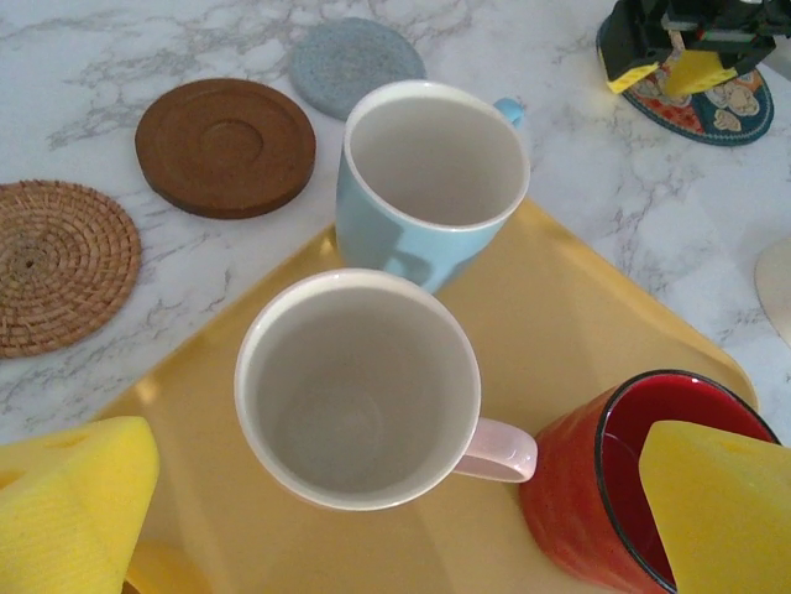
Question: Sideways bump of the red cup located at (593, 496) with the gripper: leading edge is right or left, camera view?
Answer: Right

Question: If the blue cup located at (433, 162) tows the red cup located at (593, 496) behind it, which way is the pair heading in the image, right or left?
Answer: Left

